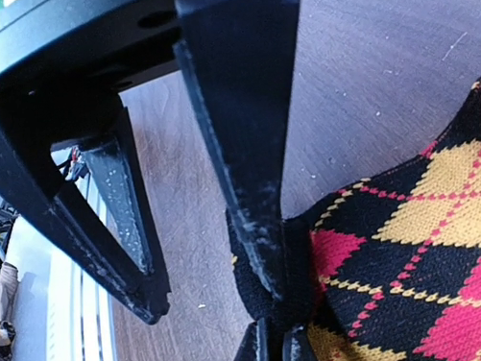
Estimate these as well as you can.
Which vertical adjustment, up or down in the camera picture, aims the jaws straight at the sock at pixel column 460, row 252? As shown by the wrist cam, the gripper reaches the sock at pixel column 460, row 252 in aim by moving up.
Compute the lateral displacement of the sock at pixel column 460, row 252 from the center of the fingertips. Laterally, the sock at pixel column 460, row 252 lies away from the gripper tips by 4.9 centimetres right.
